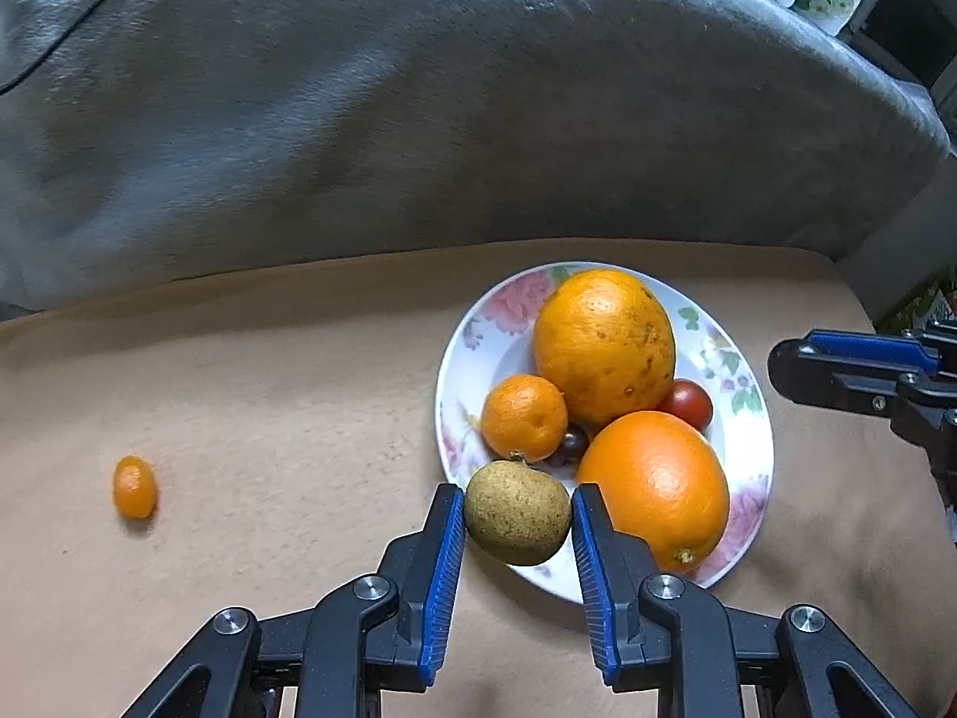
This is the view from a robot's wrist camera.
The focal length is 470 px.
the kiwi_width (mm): 28
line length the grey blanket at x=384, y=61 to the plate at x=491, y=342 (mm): 136
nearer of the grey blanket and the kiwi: kiwi
